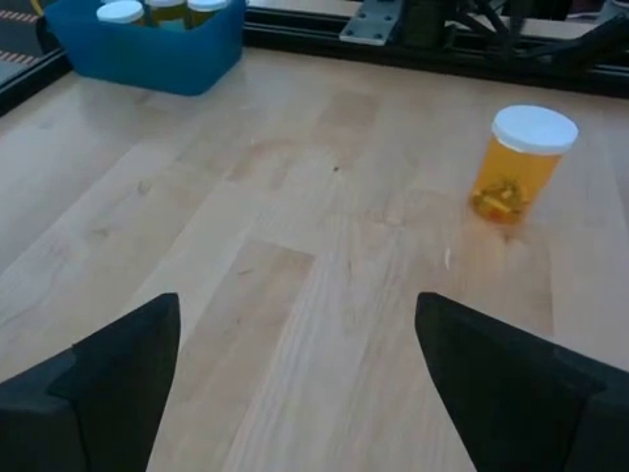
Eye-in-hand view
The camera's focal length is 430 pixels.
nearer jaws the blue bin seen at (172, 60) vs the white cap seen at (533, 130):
The white cap
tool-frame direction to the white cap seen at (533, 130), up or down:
Up
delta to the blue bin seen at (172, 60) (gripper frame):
Left 9.7 cm, up 7.8 cm, forward 34.1 cm
